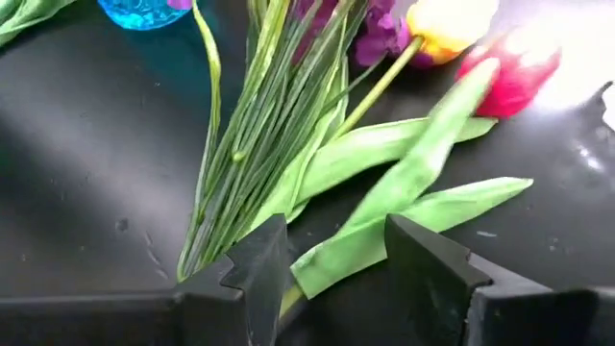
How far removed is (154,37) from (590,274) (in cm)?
23.7

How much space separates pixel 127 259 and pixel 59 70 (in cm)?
13.2

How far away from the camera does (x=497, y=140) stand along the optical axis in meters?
0.132

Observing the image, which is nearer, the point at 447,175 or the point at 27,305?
the point at 27,305

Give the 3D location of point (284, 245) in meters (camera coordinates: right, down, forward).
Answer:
(-0.009, 0.022, 0.093)

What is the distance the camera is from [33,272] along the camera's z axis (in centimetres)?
13.0

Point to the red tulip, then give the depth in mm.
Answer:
(515, 71), 116 mm

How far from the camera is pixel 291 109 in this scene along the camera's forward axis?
0.430 ft

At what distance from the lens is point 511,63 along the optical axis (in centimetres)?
11.6

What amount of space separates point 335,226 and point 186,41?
139mm

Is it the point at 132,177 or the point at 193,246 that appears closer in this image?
the point at 193,246

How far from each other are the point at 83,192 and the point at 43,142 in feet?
0.142

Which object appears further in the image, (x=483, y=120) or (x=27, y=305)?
(x=483, y=120)

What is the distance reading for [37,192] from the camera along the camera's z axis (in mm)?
147

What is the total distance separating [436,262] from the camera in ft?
0.235

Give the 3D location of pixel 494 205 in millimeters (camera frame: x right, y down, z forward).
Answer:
(68, 12, 117)

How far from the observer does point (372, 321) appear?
0.109 metres

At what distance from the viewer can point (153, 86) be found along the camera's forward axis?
0.550 ft
